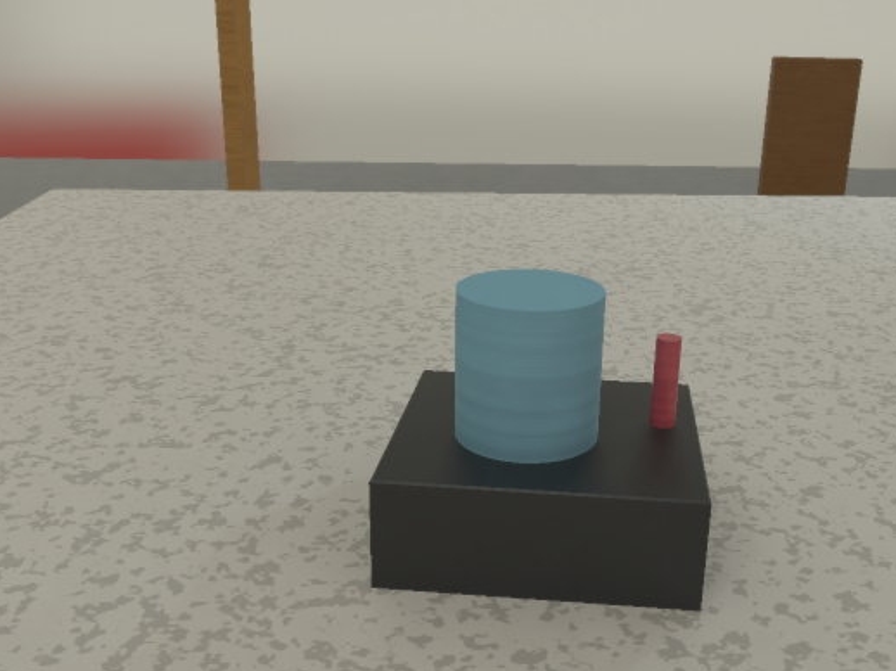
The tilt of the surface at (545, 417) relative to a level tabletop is 90 degrees.
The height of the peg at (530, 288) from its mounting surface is 0.037 meters.
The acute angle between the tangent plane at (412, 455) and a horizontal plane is 0 degrees.
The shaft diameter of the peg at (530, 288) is 0.035 meters.
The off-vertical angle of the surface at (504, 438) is 0 degrees.
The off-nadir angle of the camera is 71 degrees.
